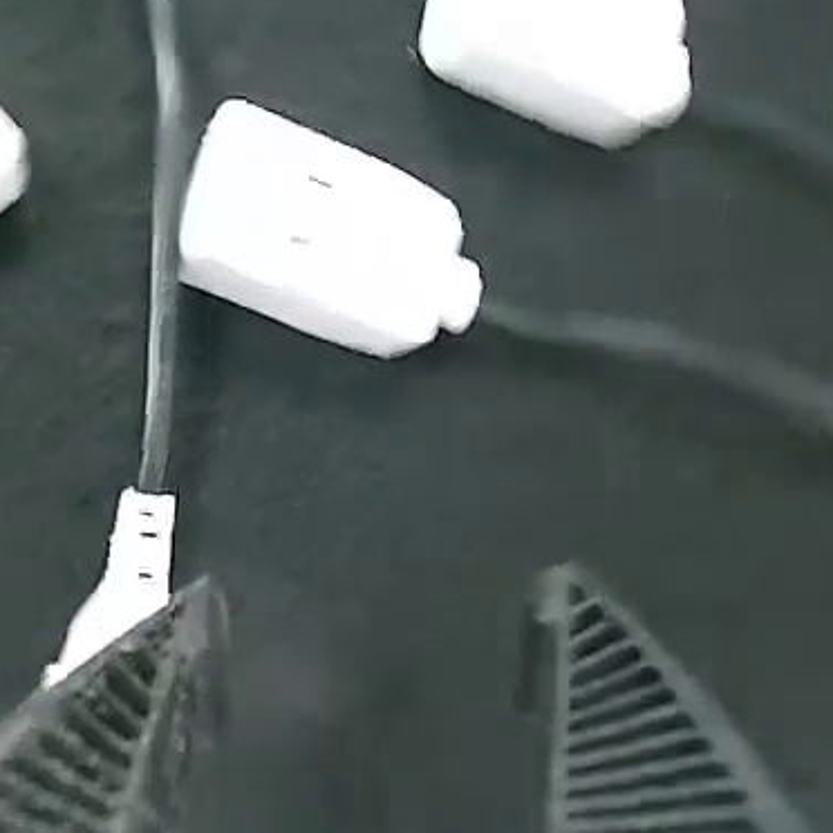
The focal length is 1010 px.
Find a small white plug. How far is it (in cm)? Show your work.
Pixel: (569, 36)
Edges: (419, 48), (686, 48)
Span in pixels = 686 - 419 = 267 px
Actual span ~ 5.3 cm
Depth = focal length * actual span / span in pixels = 1010 * 5.3 / 267 = 20.0 cm
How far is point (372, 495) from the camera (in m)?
0.20
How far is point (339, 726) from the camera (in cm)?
19.5
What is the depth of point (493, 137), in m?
0.21
